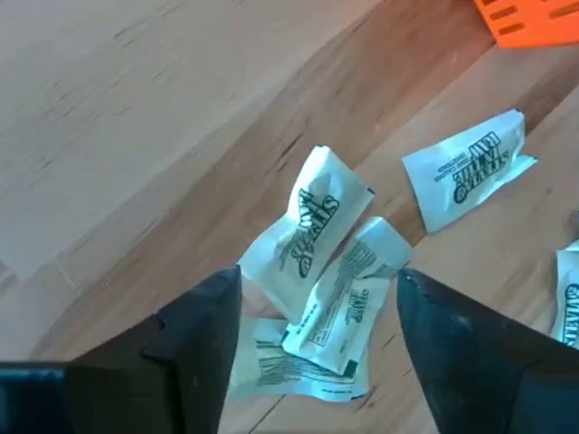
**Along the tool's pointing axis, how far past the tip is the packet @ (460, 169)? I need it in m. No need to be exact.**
0.07 m

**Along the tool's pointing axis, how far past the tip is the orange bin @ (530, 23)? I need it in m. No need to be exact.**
0.07 m

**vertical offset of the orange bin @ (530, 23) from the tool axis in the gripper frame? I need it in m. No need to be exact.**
up: 0.08 m

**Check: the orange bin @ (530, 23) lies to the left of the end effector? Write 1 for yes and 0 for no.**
0

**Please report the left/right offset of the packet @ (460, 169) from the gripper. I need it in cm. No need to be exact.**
right: 6 cm

